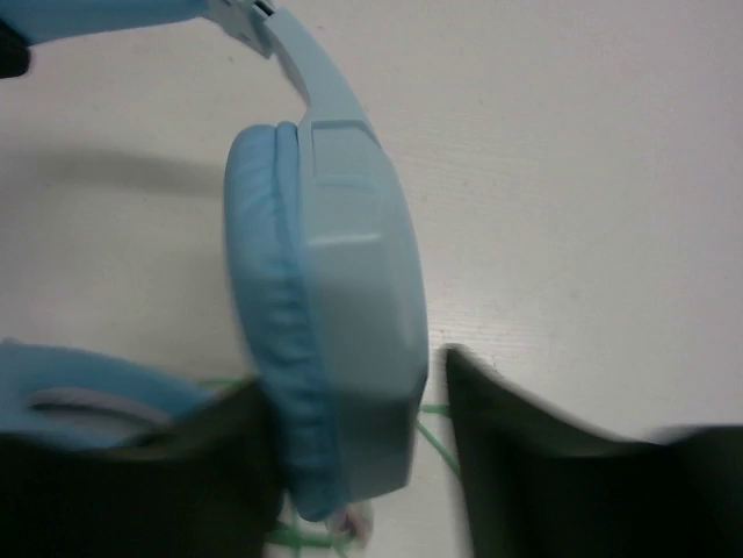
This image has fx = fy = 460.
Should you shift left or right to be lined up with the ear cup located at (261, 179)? left
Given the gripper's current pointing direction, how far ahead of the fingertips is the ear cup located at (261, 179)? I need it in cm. 0.9 centimeters
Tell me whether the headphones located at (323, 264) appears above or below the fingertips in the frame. above
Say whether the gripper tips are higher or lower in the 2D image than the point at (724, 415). higher
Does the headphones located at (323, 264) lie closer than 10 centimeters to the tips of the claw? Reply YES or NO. YES
